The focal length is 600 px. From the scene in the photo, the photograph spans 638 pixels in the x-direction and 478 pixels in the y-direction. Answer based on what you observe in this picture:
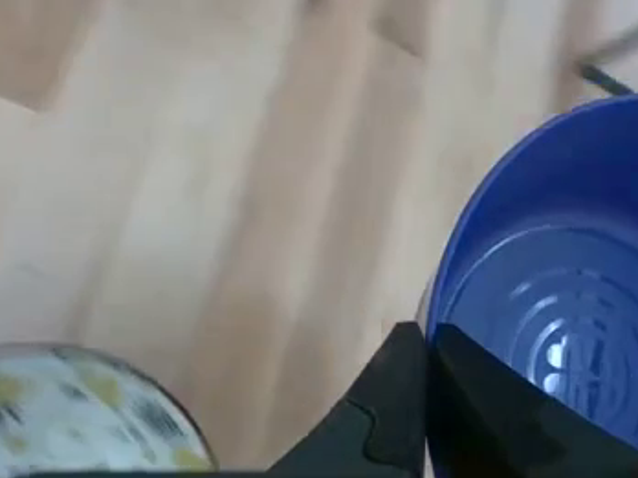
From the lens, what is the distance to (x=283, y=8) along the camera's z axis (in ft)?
1.055

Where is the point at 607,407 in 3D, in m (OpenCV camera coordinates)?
(0.073, 0.042, 0.143)

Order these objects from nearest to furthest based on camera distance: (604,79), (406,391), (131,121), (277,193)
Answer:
(406,391)
(131,121)
(277,193)
(604,79)

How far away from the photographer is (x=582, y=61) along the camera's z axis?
0.406 metres

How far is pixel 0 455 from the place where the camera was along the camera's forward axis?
227mm

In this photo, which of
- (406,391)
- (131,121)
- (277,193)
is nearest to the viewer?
(406,391)

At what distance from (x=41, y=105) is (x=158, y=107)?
1.93 inches

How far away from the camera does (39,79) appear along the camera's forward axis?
10.57 inches

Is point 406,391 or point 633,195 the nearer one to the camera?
point 406,391

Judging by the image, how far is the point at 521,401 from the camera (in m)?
0.072

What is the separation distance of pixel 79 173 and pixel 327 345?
0.138m

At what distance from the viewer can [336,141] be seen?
1.046 ft

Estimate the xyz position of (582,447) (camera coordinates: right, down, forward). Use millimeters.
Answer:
(28, 22, 60)

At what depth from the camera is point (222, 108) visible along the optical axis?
11.75 inches

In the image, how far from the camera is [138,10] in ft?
0.954

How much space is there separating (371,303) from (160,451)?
0.129 meters

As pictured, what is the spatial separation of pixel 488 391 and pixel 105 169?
0.233 meters

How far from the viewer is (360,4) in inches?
13.42

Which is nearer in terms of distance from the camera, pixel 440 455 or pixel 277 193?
pixel 440 455

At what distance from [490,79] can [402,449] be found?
34.7cm

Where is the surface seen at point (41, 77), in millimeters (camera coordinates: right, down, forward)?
(-120, -70, 269)

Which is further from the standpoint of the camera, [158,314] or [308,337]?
[308,337]

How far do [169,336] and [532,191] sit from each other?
183 mm
